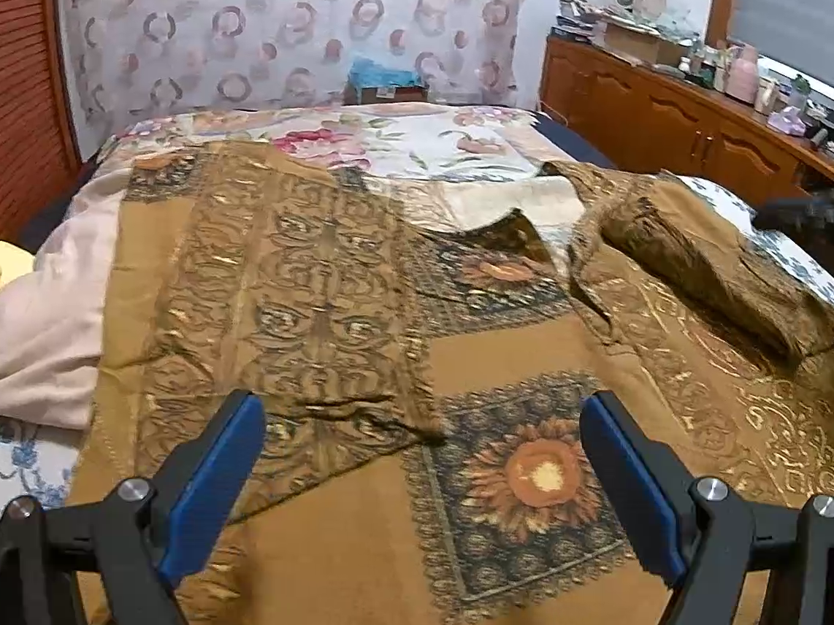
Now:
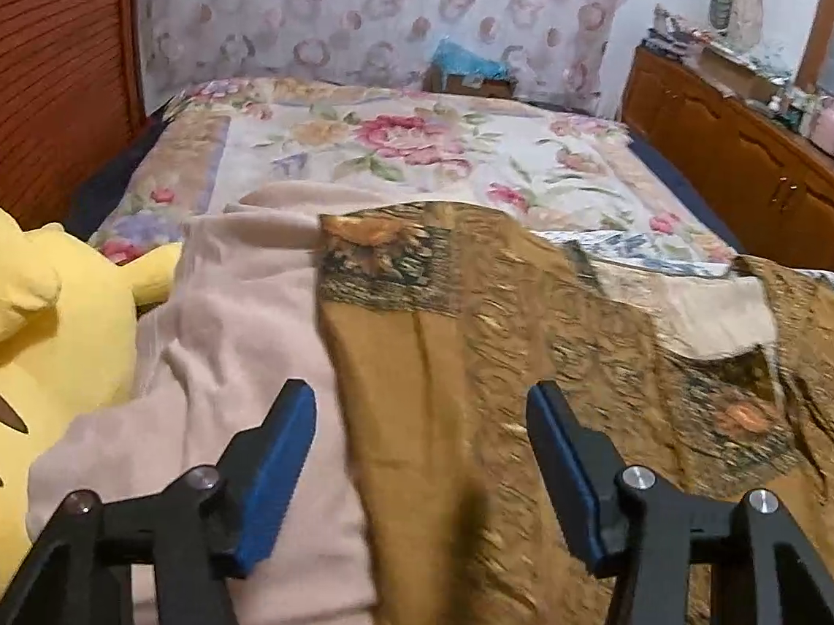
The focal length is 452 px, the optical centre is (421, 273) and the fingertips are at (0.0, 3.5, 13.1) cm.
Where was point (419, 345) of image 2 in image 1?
[165, 214]
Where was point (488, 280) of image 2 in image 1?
[229, 177]
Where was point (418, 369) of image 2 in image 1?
[160, 226]
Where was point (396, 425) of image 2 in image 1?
[135, 251]
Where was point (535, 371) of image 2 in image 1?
[256, 230]
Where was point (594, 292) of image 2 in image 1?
[347, 190]
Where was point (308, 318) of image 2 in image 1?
[115, 216]
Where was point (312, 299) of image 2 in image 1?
[120, 206]
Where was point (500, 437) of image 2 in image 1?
[207, 262]
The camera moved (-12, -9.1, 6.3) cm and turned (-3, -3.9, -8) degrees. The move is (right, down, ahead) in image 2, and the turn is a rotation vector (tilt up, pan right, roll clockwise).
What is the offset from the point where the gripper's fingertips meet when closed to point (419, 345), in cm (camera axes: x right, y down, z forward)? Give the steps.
Match in image 1: (165, 214)
Lens distortion: too large to triangulate
Estimated depth ≈ 16.8 cm
Right of the camera = (x - centre x) · depth / focal length = (419 - 421) · 16.8 / 452 = -0.1 cm
Down from the camera = (y - centre y) · depth / focal length = (345 - 273) · 16.8 / 452 = 2.7 cm
Offset = (right, down, depth) - fingertips = (-0.1, 2.7, 16.8) - (0.0, 3.5, 13.1) = (-0.1, -0.8, 3.7) cm
If I closed now, would that point be between the fingertips? no
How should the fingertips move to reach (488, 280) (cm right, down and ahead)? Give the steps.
Match in image 1: (229, 177)
Lens distortion: too large to triangulate
Estimated depth ≈ 20.2 cm
Right of the camera = (x - centre x) · depth / focal length = (488 - 421) · 20.2 / 452 = 3.0 cm
Down from the camera = (y - centre y) · depth / focal length = (280 - 273) · 20.2 / 452 = 0.3 cm
Offset = (right, down, depth) - fingertips = (3.0, 0.3, 20.2) - (0.0, 3.5, 13.1) = (3.0, -3.2, 7.1) cm
If I closed now, would that point be between the fingertips? no
